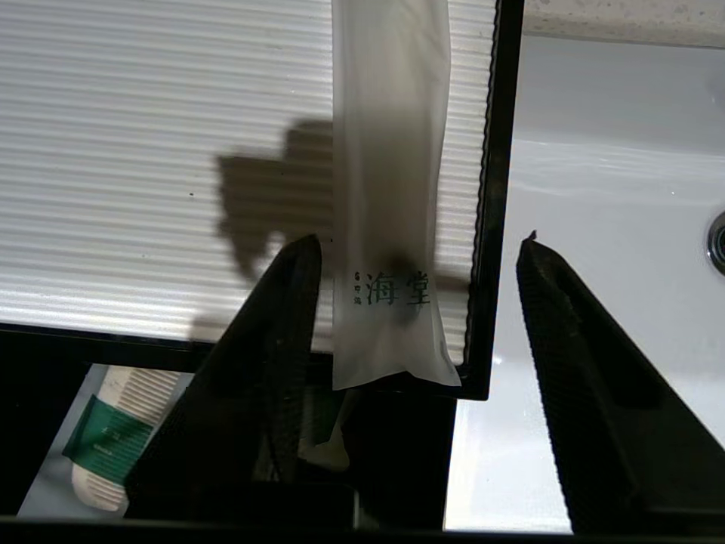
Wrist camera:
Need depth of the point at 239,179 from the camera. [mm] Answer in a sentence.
The point at 239,179 is at a depth of 163 millimeters.
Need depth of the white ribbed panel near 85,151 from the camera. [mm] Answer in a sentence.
The white ribbed panel near 85,151 is at a depth of 165 millimeters.
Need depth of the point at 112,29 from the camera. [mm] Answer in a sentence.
The point at 112,29 is at a depth of 169 millimeters.
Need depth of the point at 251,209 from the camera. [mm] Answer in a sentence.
The point at 251,209 is at a depth of 162 millimeters.
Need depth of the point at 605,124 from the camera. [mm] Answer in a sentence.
The point at 605,124 is at a depth of 341 millimeters.
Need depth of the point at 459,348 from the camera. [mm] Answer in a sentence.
The point at 459,348 is at a depth of 157 millimeters.
